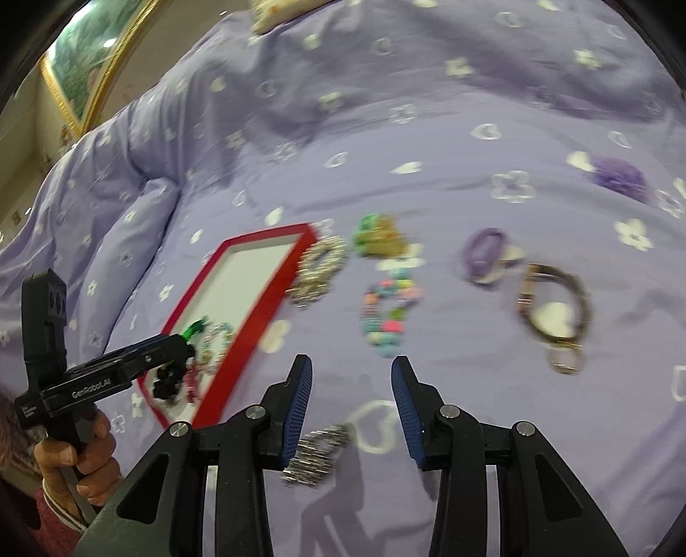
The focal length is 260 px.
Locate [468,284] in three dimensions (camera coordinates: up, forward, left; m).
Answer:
(0.008, 0.195, -0.096)

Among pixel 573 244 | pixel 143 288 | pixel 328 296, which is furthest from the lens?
pixel 143 288

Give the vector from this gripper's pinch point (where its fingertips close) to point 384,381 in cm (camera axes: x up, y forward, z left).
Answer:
(-2.5, 4.9, -2.4)

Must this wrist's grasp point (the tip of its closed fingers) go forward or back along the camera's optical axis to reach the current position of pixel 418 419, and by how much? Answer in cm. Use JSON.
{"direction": "back", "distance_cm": 5.2}

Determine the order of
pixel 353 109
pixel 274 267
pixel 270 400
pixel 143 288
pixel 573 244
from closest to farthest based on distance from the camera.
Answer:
pixel 270 400 → pixel 573 244 → pixel 274 267 → pixel 353 109 → pixel 143 288

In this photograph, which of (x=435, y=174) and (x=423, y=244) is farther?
(x=435, y=174)

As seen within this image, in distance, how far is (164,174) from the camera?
64.9 cm

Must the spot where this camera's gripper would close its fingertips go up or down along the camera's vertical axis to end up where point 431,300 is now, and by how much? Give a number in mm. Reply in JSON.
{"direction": "up", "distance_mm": 31}

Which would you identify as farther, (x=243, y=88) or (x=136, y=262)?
(x=136, y=262)

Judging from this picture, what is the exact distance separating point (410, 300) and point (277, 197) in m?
0.351

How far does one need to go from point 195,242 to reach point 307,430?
1.714ft

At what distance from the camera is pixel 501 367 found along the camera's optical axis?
148 mm

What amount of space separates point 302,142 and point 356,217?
0.889ft

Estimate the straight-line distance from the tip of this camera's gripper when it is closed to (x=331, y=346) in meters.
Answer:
0.090

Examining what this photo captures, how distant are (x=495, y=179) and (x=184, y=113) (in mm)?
707

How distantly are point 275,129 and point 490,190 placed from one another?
43.9 centimetres

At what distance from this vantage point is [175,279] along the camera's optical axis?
0.472 metres

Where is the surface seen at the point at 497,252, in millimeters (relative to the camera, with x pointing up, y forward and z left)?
(34, 185, -118)

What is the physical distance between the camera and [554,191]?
19.4cm

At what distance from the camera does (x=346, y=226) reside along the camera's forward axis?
1.033 feet

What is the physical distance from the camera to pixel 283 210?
43.1 centimetres

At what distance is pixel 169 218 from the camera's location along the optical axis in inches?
26.52

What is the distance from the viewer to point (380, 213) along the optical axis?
294 mm

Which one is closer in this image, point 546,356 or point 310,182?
point 546,356

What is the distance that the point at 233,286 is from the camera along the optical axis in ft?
1.177

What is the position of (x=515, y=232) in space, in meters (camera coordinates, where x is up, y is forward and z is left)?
(0.056, 0.199, -0.150)

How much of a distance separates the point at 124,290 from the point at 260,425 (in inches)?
30.14
